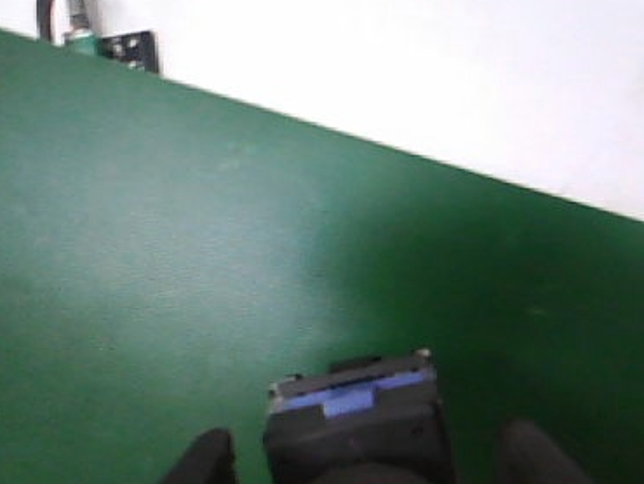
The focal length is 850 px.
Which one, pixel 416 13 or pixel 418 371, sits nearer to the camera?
pixel 418 371

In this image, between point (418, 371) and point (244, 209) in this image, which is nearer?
point (418, 371)

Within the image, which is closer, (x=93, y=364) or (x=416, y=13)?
(x=93, y=364)

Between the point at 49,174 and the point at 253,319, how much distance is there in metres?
0.06

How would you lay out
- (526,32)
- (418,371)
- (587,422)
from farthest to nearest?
(526,32), (587,422), (418,371)

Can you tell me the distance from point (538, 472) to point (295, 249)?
11.3 centimetres

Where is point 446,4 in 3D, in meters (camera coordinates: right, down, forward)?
(0.039, -0.075, 0.270)

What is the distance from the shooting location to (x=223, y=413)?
203 millimetres

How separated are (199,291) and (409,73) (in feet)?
0.35

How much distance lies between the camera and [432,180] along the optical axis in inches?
7.82

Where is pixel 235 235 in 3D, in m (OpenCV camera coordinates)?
(-0.020, -0.001, 0.203)

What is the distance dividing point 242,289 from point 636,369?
93 millimetres

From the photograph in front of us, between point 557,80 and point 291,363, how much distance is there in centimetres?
13.0

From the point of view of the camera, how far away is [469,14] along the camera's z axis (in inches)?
10.59

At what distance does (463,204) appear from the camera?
19.8 centimetres

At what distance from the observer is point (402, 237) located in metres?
0.20

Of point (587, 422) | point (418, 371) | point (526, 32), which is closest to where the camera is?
point (418, 371)

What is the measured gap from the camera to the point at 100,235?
0.674 ft

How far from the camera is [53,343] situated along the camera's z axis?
0.21 metres

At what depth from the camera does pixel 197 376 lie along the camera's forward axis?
0.666ft

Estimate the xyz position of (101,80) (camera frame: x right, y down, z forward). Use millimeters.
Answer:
(-52, -38, 205)

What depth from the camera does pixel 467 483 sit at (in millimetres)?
198

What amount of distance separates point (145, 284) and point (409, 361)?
0.09 metres
